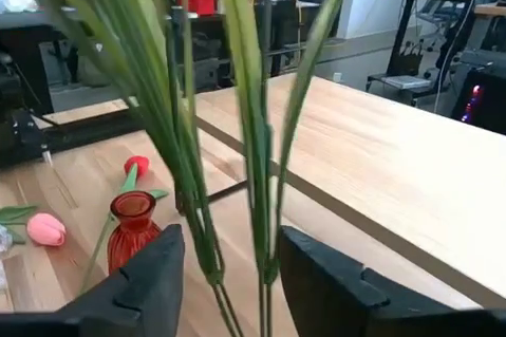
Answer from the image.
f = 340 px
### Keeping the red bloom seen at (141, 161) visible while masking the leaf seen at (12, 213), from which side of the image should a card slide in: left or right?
left

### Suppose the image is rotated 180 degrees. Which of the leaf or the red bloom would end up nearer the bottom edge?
the red bloom

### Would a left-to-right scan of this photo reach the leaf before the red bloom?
yes

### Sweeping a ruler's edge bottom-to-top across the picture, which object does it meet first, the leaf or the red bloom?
the leaf

